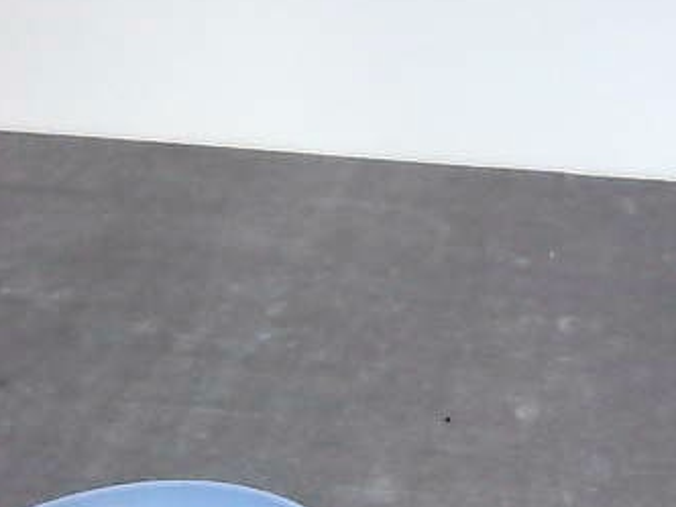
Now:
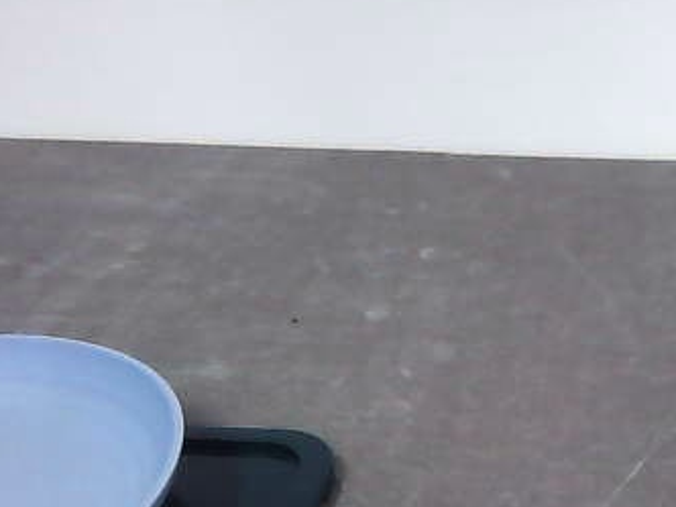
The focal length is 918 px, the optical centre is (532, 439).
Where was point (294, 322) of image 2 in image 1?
[448, 422]
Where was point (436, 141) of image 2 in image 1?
[556, 161]
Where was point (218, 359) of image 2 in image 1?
[383, 473]
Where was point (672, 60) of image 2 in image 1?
out of view
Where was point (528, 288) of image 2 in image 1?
[673, 379]
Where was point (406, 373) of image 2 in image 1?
[568, 499]
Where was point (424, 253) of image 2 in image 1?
[562, 324]
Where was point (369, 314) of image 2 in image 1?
[520, 413]
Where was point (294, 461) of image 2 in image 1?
out of view
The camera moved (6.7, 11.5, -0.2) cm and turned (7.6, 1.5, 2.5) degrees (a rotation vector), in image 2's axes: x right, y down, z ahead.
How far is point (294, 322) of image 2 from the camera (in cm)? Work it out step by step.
Match in image 1: (448, 422)
Lens distortion: small
Corrected for the turn = (448, 422) rotated by (-7.6, -1.5, -2.5) degrees = (425, 549)
Shift in y = 549 - 322 = 227 px
Pixels from centre = 549 - 439 = 110 px
Depth = (focal length · move down - pixels from centre · move ahead) / shift = (918 · 11.5 - 110 · (-0.2)) / 227 = (10557 - (-22)) / 227 = 10579 / 227 = 46.6 cm
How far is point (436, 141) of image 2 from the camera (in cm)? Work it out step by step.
Match in image 1: (556, 161)
Lens distortion: small
Corrected for the turn = (556, 161) rotated by (-7.6, -1.5, -2.5) degrees = (522, 289)
Shift in y = 289 - 141 = 148 px
Pixels from centre = 289 - 439 = -150 px
Depth = (focal length · move down - pixels from centre · move ahead) / shift = (918 · 11.5 - (-150) · (-0.2)) / 148 = (10557 - 30) / 148 = 10527 / 148 = 71.1 cm
